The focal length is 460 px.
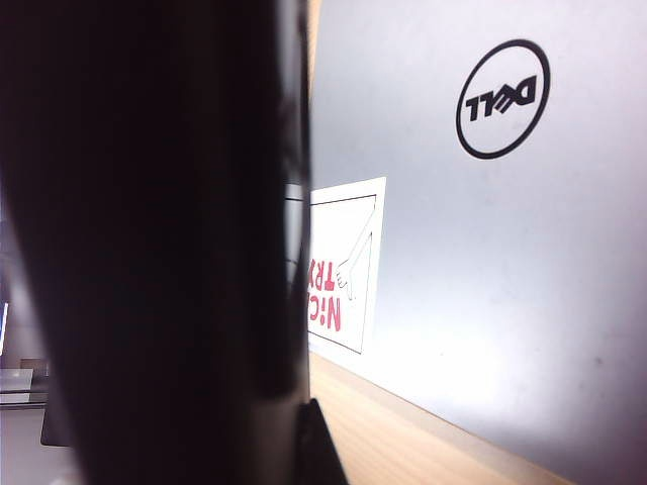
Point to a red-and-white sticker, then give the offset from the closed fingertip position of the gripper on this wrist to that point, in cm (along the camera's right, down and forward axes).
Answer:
[344, 269], offset (1.7, -2.2, 14.5)

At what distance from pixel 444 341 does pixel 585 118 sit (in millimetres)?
87

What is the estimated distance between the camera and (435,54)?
0.629ft

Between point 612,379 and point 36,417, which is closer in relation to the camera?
point 612,379

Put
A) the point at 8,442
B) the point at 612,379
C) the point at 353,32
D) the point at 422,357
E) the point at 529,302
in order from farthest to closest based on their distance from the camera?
the point at 8,442 > the point at 353,32 > the point at 422,357 > the point at 529,302 > the point at 612,379

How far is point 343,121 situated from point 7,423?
3786 millimetres

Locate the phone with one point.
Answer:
(153,244)

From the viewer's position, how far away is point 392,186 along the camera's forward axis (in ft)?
0.685

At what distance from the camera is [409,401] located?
0.606 feet

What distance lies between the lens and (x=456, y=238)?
6.67 inches

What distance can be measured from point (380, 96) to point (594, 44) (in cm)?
11.1

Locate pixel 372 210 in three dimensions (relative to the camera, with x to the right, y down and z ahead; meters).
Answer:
(0.021, -0.015, 0.222)

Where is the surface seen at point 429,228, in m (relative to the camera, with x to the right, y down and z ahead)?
(0.040, -0.005, 0.184)

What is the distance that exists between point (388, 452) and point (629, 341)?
0.143 m

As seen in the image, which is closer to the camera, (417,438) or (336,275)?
(417,438)

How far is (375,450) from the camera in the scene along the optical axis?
23.4 cm

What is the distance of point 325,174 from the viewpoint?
27.3 cm

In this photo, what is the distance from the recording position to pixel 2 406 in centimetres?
319.8

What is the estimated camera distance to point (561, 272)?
131 mm
